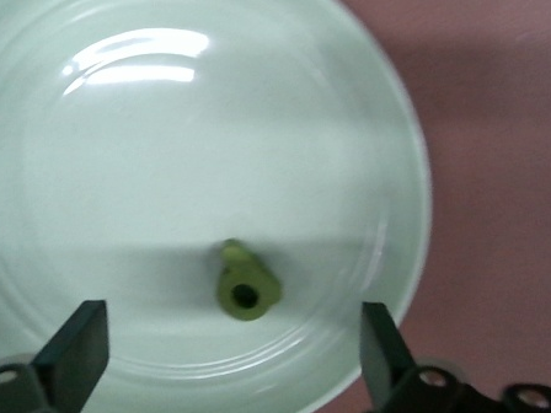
The sideways and vertical offset from the gripper's axis to the green plate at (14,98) is 3.5 inches left and 3.2 inches up.
The move that takes the tool tip to the green letter, in its own frame, is 0.1 inches right, 0.2 inches up and 1.4 inches forward.
The gripper's remaining advance to be level with the green plate is 1.2 inches.
